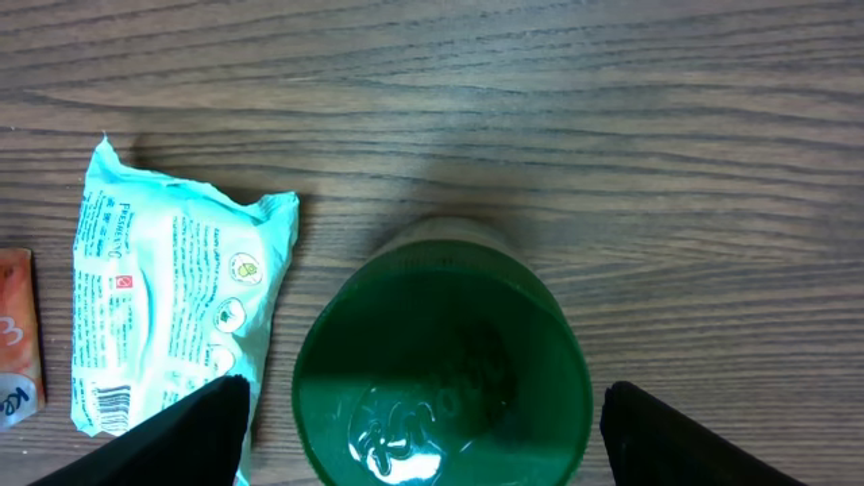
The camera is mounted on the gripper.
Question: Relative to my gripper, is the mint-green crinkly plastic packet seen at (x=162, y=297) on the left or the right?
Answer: left

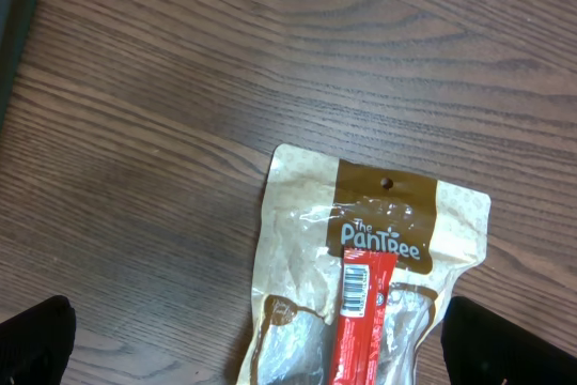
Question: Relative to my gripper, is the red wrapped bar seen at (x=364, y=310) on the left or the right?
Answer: right

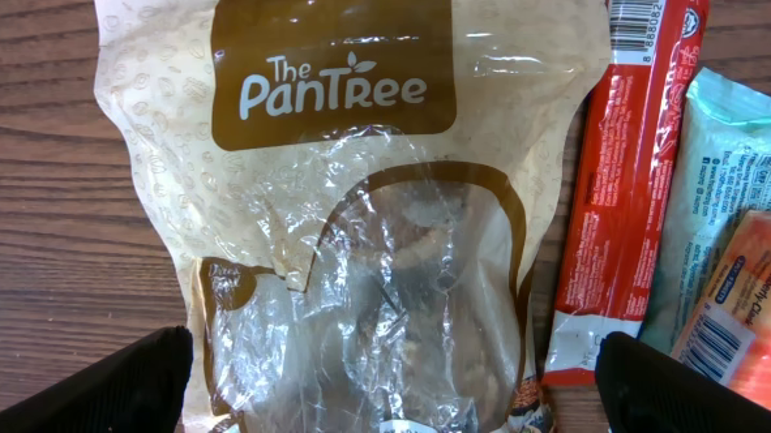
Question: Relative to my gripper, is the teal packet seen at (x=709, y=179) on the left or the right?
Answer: right

